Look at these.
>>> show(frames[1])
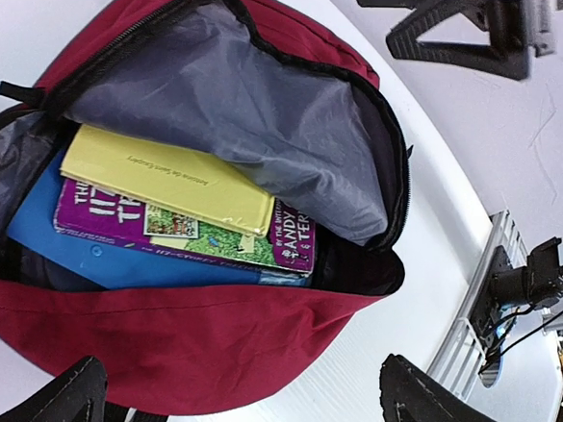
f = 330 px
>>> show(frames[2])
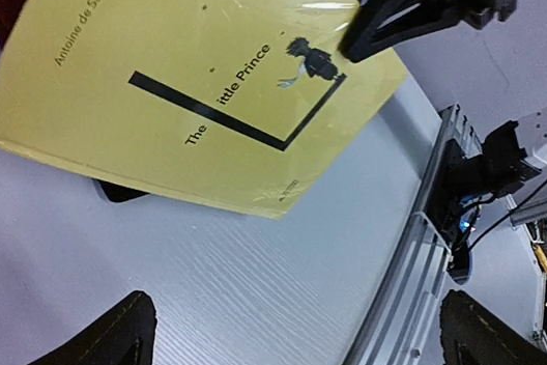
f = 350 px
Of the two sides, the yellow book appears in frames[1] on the left.
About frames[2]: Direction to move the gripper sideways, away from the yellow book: right.
